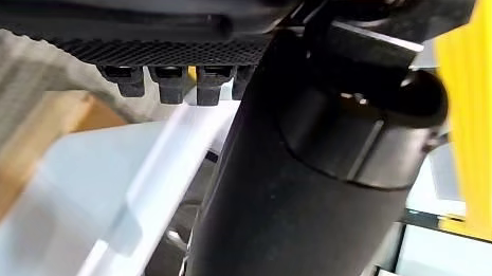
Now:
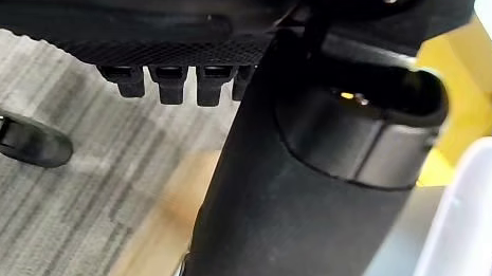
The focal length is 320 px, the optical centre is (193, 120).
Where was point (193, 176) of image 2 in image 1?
[44, 117]
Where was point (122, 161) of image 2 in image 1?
out of view
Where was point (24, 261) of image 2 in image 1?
out of view
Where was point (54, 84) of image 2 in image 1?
out of view
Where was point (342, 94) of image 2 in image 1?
on the gripper
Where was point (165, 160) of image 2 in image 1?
[17, 100]
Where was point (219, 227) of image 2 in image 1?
on the gripper
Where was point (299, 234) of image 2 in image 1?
on the gripper
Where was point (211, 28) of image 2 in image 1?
on the gripper
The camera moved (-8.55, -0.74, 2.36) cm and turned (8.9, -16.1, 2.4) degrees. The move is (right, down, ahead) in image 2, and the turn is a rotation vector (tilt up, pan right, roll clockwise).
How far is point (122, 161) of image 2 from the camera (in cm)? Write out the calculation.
Same point in image 1: out of view, so can't triangulate
Estimated depth ≈ 56.2 cm
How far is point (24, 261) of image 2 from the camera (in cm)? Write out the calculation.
Same point in image 1: out of view, so can't triangulate
Estimated depth ≈ 50.7 cm
